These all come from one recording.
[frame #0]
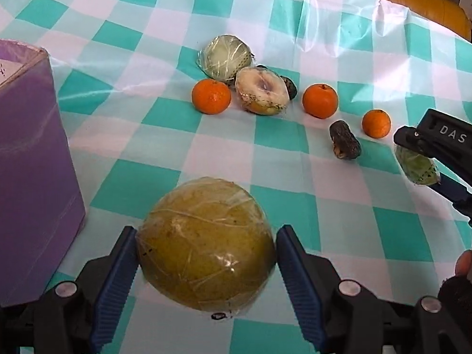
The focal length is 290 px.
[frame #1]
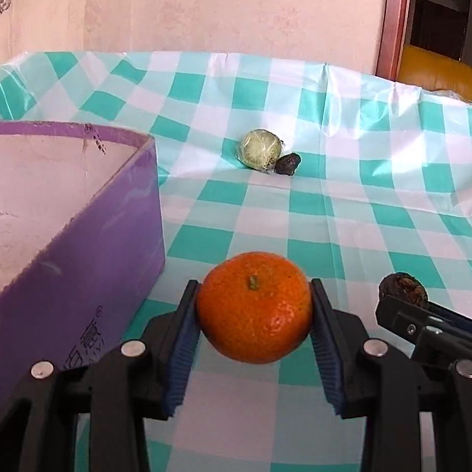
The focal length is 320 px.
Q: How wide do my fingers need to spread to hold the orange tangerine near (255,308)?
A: 3.8cm.
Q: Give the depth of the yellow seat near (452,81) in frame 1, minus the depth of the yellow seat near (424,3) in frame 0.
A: 25.3cm.
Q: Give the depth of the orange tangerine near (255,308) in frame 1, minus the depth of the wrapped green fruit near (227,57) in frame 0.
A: -25.5cm.
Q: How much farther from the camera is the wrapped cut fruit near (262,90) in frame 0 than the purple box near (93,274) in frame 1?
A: 15.9cm.
